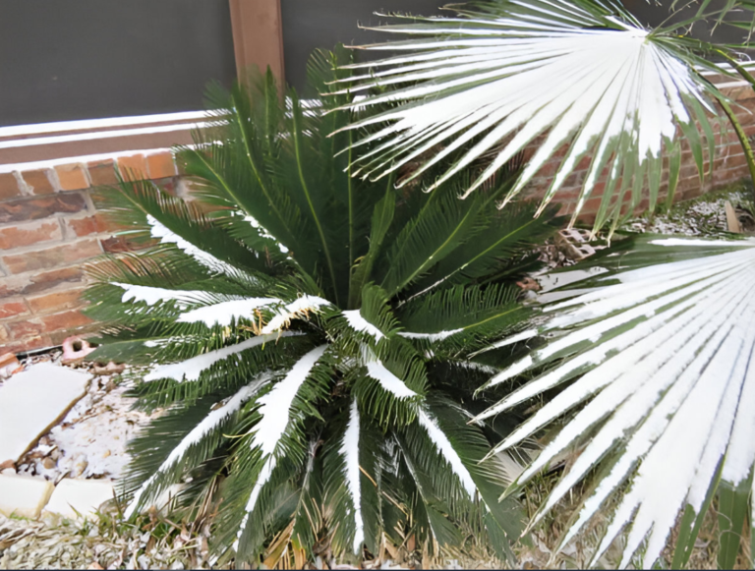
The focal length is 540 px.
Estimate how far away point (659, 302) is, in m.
0.98
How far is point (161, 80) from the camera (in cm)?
160.6
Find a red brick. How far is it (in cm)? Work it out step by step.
Pixel: (92, 225)
Edges: (65, 225), (131, 226)
Size in pixels = sqrt((131 - 65)^2 + (226 - 225)^2) = 66 px
Real size: about 19.0 cm
Distance from the camera = focal length * real size / size in pixels = 540 * 19.0 / 66 = 155.5 cm
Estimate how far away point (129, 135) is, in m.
1.57
